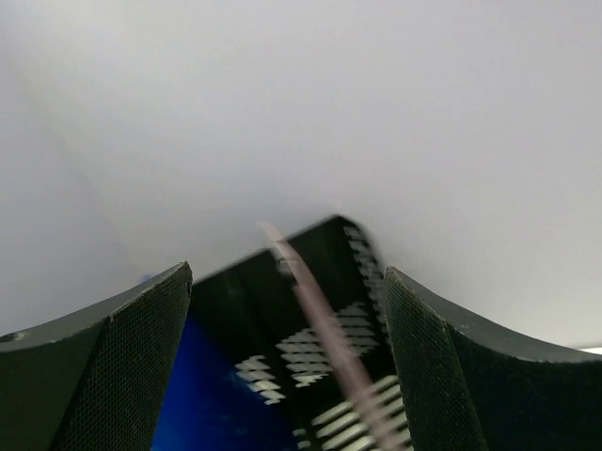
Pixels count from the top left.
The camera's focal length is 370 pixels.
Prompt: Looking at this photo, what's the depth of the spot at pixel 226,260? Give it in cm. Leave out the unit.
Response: 59.7

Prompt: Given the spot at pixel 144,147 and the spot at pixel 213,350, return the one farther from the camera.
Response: spot at pixel 144,147

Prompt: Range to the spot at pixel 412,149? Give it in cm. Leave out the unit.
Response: 44.5

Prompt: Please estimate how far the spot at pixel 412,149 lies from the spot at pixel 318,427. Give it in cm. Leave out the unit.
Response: 37.8

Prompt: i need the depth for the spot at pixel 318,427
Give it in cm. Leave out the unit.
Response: 48.3

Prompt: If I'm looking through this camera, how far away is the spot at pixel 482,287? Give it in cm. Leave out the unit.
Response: 49.6

